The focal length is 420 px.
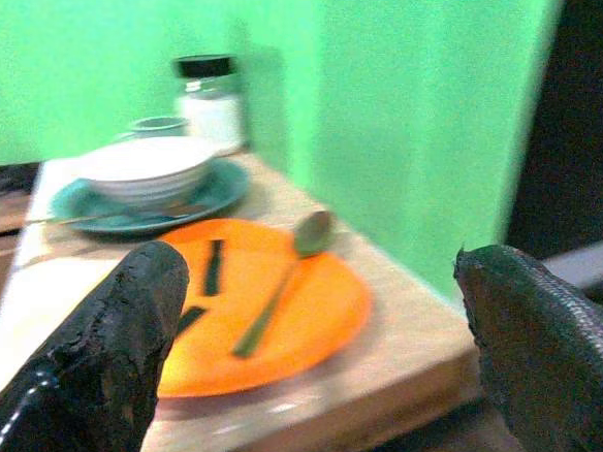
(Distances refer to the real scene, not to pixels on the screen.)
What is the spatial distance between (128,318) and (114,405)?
1.3 cm

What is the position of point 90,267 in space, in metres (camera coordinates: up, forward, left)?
(-0.039, 0.389, 0.198)

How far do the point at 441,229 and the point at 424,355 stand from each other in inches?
3.48

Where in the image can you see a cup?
[155, 126]

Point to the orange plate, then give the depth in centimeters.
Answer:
(318,305), 31.9 centimeters

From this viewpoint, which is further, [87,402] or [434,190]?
[434,190]

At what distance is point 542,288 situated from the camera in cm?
7.4

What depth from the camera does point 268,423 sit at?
0.239 m

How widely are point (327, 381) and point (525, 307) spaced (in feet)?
0.682

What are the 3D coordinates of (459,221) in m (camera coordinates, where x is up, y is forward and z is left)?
(0.003, 0.282, -0.106)

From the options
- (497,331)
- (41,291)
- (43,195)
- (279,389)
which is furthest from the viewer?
(43,195)

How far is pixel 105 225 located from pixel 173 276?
1.299ft

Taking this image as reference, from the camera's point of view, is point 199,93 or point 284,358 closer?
point 284,358

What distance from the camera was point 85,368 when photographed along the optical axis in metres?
0.059

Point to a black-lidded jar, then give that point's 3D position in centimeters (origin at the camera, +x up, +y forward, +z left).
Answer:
(211, 99), at (19.6, 64.7, 14.0)

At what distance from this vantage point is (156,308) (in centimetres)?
8.0

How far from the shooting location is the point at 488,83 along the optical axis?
23.7 cm

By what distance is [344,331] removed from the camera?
289mm

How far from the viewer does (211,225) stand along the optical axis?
42.5 centimetres

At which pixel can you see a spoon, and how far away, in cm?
(313,234), 39.4 cm

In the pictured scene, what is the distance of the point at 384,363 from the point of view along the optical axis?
27.4 cm
